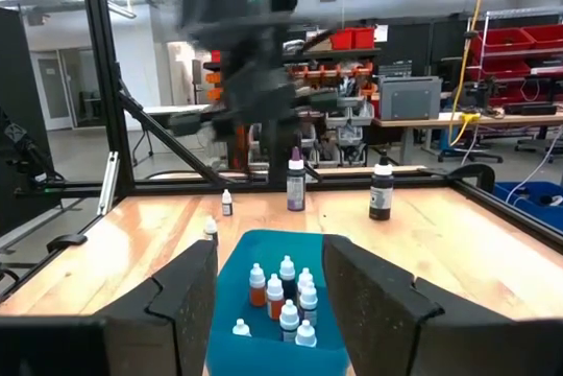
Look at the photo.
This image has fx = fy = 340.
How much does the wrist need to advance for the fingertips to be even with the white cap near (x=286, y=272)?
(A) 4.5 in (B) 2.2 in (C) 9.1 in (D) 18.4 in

C

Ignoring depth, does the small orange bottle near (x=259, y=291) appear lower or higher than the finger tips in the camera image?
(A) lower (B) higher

A

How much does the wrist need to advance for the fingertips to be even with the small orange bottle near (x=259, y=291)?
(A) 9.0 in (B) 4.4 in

A

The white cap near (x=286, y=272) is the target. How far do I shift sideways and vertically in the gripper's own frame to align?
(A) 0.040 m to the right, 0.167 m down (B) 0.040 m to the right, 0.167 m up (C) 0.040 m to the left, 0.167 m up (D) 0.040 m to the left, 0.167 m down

A

